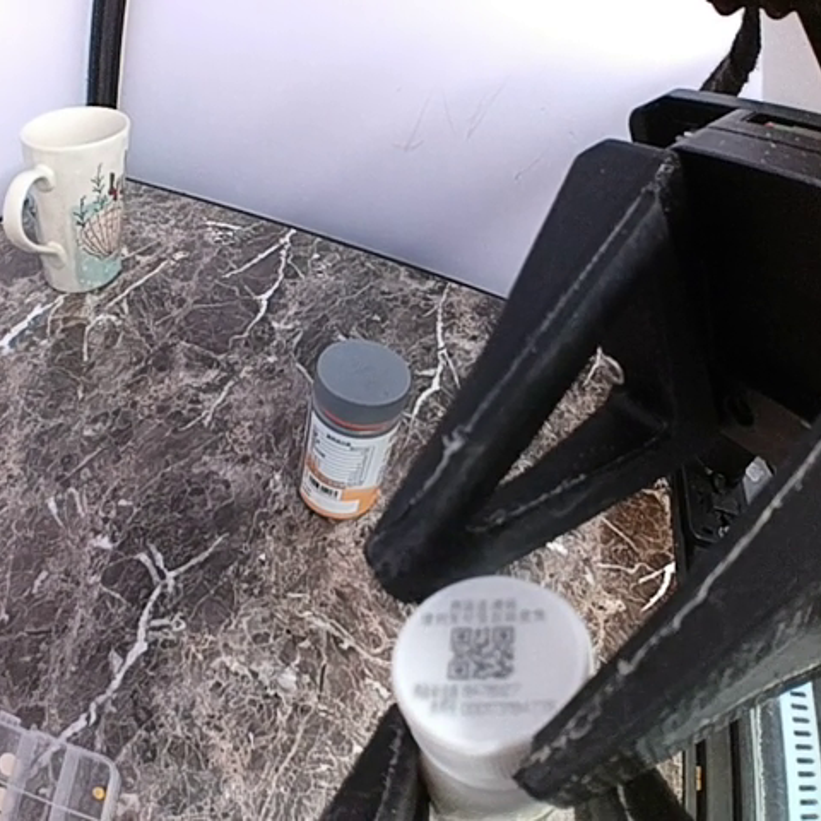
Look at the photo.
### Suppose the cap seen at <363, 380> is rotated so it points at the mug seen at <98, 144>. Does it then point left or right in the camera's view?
left

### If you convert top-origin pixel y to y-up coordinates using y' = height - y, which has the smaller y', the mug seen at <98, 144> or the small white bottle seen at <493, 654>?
the small white bottle

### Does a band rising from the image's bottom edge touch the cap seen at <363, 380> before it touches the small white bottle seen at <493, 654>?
no

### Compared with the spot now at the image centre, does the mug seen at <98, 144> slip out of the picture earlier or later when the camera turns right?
earlier

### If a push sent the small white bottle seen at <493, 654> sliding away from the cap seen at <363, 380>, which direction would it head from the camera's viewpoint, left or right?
right

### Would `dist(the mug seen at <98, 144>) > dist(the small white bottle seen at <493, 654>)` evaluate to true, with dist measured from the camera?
yes

